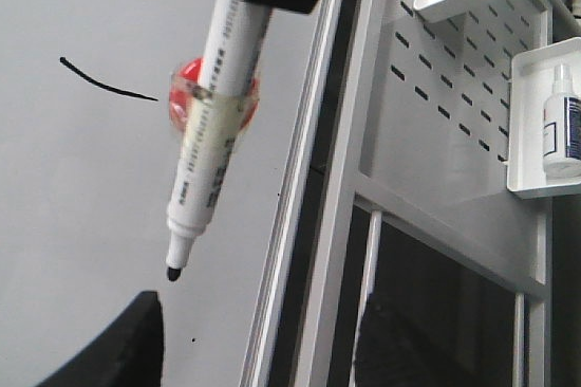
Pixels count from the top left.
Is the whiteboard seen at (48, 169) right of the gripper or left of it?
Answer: Pretty sure it's left.
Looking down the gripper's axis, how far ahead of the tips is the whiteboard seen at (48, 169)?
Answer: 16.0 centimetres along the approach axis.
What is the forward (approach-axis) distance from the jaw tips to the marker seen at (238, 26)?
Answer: 3.7 centimetres or so.
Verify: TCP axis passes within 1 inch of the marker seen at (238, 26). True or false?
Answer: False
